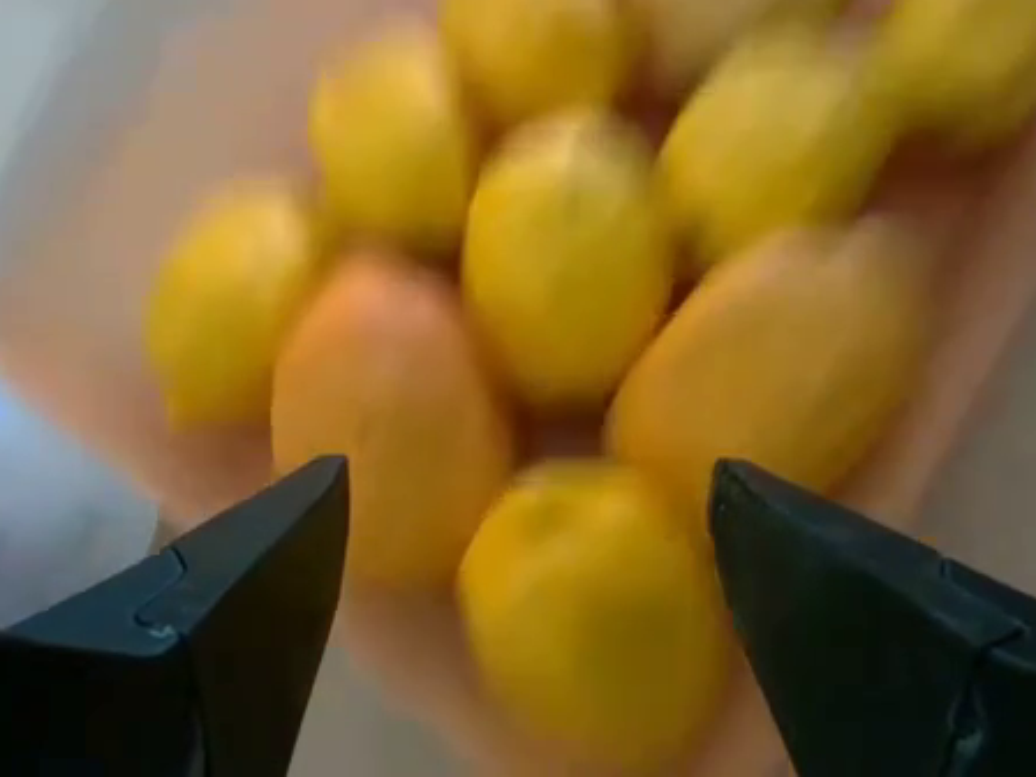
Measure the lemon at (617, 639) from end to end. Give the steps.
Actual size ≈ 5.6 cm
Edge pixels: (490, 512), (704, 726)
Apparent size = √((704 - 490)² + (726 - 512)²) = 303 px
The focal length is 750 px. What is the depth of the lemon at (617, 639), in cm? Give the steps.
Depth = focal length × actual size / apparent size = 750 × 5.6 / 303 = 13.9 cm
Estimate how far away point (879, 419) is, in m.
0.145
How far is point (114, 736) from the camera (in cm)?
5.0
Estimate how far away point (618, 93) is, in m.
0.195
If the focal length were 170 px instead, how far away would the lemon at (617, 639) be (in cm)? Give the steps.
Depth = focal length × actual size / apparent size = 170 × 5.6 / 303 = 3.1 cm
